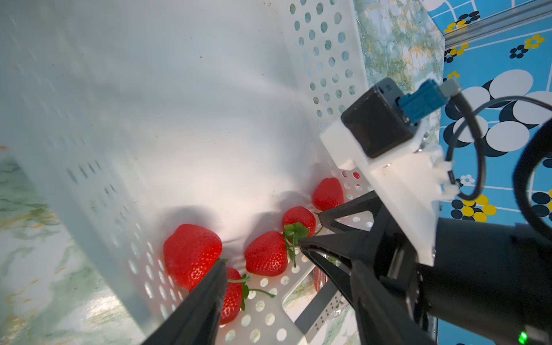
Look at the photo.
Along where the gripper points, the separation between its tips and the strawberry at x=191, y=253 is 1.6 inches.
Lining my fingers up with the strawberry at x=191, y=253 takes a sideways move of 2.8 inches to the left.
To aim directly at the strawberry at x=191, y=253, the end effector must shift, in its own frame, down.
